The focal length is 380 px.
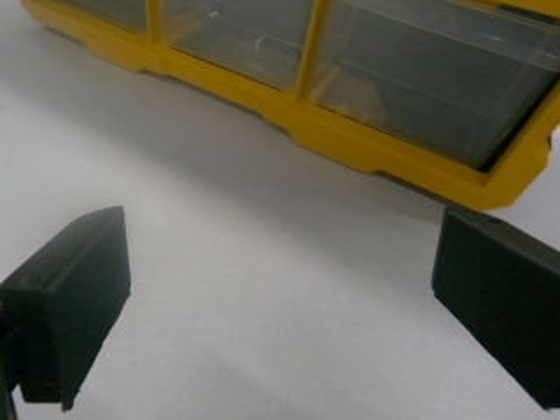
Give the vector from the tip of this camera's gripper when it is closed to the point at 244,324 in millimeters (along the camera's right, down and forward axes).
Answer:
(-15, 46, 59)

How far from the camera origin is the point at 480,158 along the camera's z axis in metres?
0.22

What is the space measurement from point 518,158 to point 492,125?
21 millimetres

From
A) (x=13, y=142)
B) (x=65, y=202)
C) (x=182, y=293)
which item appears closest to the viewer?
(x=182, y=293)

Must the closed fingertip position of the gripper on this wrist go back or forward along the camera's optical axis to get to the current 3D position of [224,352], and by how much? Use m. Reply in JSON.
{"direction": "forward", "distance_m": 0.049}

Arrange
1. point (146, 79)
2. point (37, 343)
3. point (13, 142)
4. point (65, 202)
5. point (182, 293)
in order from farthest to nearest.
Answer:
1. point (146, 79)
2. point (13, 142)
3. point (65, 202)
4. point (182, 293)
5. point (37, 343)

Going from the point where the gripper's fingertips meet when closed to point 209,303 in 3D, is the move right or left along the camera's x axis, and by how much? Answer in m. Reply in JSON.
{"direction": "left", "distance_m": 0.031}

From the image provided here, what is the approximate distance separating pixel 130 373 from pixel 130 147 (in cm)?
14.0

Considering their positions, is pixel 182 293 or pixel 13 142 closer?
pixel 182 293

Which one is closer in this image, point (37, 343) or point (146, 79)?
point (37, 343)

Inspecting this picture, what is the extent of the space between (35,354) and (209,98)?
0.24 metres

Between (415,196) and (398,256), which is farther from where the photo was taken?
(415,196)

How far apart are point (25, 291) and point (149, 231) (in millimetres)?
139

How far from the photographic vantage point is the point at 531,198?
0.26 metres

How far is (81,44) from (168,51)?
99 millimetres

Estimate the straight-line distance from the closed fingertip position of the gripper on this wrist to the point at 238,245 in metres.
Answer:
0.09

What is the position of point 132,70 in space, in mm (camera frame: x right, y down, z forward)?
(-116, -109, 288)

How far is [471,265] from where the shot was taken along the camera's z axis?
0.292ft

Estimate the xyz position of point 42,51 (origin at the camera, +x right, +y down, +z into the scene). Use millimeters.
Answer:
(-194, -130, 293)

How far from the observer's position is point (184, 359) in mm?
157

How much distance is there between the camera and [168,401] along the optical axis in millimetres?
146

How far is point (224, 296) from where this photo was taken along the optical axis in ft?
0.59

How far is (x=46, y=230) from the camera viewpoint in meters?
0.19

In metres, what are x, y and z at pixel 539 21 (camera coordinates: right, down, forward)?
(0.108, -0.079, 0.169)

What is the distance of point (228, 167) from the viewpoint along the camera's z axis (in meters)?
0.23

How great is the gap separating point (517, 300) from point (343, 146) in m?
0.17

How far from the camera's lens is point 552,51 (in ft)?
0.56
